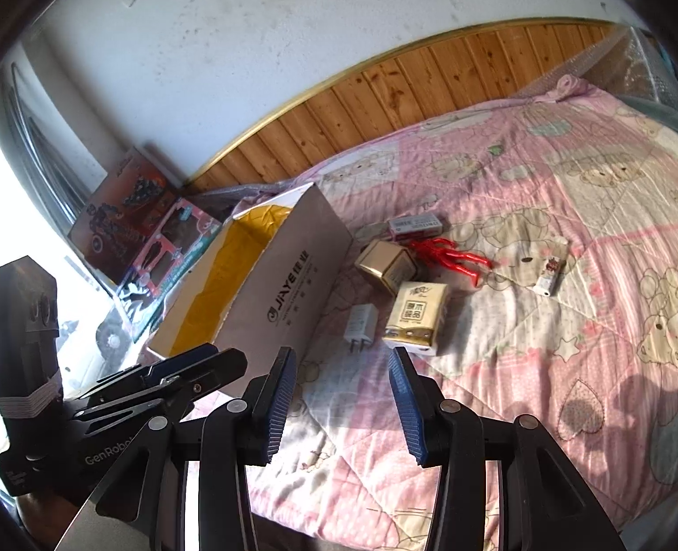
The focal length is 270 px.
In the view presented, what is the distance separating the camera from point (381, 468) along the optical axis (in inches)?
7.68

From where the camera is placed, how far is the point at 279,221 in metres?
0.48

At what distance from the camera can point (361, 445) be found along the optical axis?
0.22 metres

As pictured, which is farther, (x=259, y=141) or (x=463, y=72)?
(x=259, y=141)

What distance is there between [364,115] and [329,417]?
2.299 ft

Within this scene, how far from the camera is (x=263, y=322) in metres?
0.30

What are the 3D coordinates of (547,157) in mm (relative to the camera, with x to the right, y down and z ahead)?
(349, -202, 325)

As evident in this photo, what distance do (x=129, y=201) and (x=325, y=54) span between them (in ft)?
2.79

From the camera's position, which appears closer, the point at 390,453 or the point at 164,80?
the point at 390,453

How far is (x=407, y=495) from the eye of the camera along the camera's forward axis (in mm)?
166

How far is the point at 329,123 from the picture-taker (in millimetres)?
679

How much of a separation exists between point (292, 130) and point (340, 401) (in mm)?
727

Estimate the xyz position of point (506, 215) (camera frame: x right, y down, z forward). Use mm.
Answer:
(223, -82, 306)

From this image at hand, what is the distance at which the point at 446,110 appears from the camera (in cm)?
57.8

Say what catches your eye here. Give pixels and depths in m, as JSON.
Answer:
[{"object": "box", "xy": [294, 292], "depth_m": 0.338}, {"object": "tan case", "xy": [384, 265], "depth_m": 0.292}, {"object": "charger", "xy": [361, 326], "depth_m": 0.300}, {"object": "tube", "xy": [551, 269], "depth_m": 0.217}]

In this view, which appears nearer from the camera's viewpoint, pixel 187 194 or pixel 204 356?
pixel 204 356

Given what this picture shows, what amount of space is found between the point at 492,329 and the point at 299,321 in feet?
0.75

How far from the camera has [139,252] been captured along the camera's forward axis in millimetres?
827
